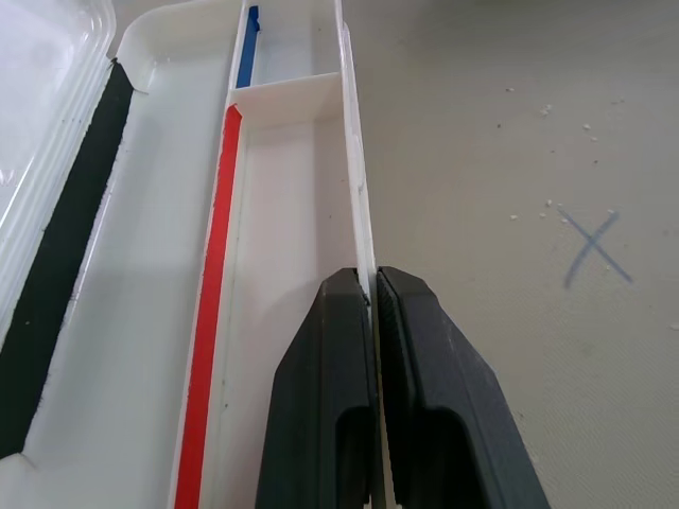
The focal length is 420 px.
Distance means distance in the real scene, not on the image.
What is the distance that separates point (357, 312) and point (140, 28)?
0.157 meters

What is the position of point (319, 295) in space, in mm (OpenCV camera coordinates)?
(-3, 7, 81)

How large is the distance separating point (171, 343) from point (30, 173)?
0.225ft

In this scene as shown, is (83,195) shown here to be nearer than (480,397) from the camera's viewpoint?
No

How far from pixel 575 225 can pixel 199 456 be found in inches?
4.46

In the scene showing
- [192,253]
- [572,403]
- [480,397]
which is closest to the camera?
[480,397]

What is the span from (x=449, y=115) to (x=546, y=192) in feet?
0.135

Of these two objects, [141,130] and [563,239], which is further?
[141,130]

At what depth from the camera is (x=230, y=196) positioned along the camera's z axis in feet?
0.423

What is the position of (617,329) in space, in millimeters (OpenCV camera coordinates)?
(69, 18, 102)

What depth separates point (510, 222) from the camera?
120 mm

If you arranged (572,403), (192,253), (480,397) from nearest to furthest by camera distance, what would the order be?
(480,397) < (572,403) < (192,253)

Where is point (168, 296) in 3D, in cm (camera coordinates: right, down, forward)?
(-4.8, 1.1, 11.8)

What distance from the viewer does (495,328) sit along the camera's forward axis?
0.346 feet

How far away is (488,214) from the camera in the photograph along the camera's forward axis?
0.121 meters

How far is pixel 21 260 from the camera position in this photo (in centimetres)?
11.5

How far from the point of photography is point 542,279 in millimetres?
111

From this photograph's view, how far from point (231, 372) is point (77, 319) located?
53mm

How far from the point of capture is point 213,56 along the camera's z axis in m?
0.168

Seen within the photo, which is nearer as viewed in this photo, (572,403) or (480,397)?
(480,397)

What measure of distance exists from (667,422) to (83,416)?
13.7cm

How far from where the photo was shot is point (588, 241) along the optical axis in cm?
11.5

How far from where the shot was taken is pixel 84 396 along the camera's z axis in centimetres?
10.7
